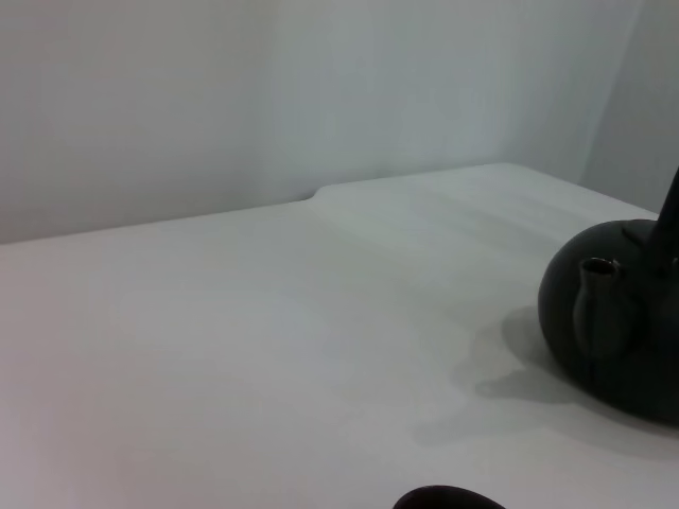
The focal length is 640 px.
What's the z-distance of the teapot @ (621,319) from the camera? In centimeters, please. Roughly 29.9 cm.
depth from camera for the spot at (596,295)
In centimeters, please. It's roughly 28.7 cm from the lens.
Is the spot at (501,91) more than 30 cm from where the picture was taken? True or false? True.
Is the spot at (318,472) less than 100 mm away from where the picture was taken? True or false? False.
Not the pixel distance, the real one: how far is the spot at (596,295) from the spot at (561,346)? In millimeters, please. About 69 mm apart.
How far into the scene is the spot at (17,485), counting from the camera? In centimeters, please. The spot at (17,485) sits about 23.1 cm away.
